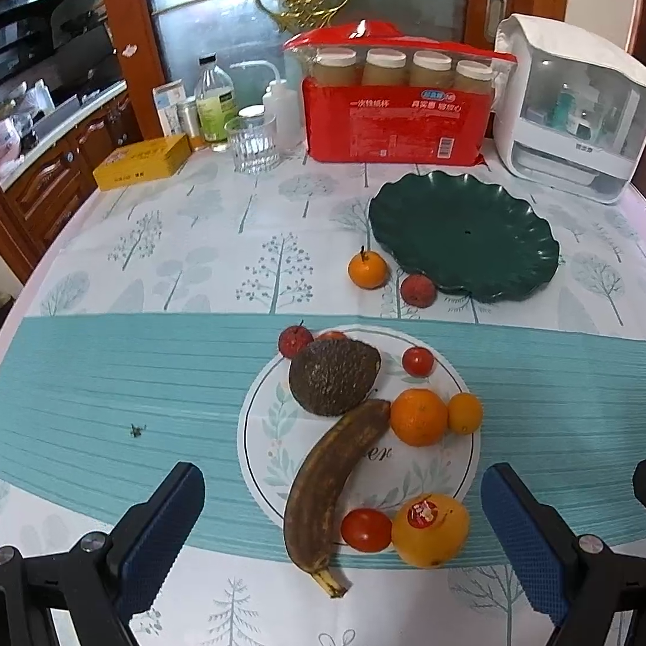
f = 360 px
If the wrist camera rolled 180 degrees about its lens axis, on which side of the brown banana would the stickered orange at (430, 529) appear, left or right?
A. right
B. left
B
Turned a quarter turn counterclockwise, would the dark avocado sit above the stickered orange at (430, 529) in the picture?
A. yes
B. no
B
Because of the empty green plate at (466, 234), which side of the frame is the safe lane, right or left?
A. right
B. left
B
